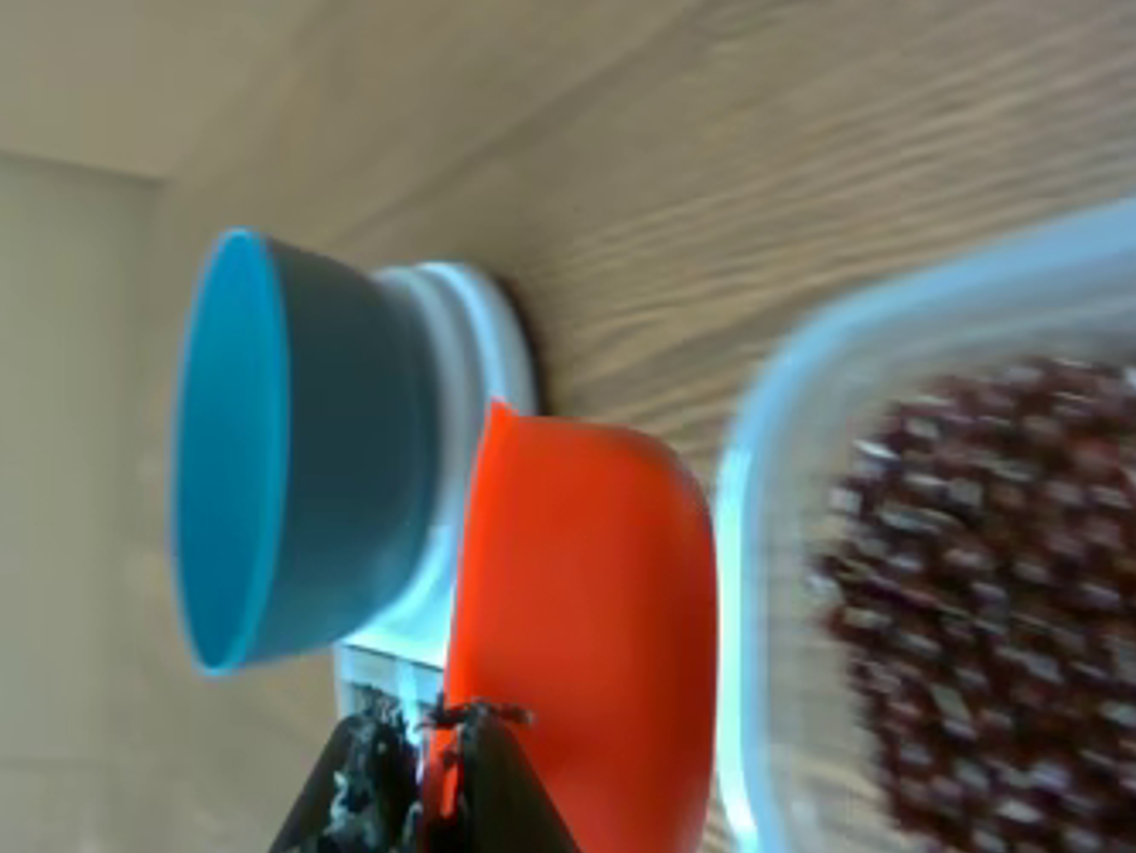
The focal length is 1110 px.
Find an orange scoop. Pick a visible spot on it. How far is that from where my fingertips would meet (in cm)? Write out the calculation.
Where the fingertips would meet: pixel (452, 777), depth ≈ 9.5 cm
Orange scoop: pixel (581, 632), depth ≈ 11.9 cm
Forward = object depth − fingertip depth = 11.9 − 9.5 = 2.4 cm
Right of the fingertips ≈ 1.4 cm
Down from the fingertips ≈ -0.7 cm
Distance = √(forward² + right² + down²) = √(2.4² + 1.4² + (-0.7)²) = 2.9 cm
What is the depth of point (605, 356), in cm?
37.7
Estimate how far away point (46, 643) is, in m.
1.128
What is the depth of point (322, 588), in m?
0.370
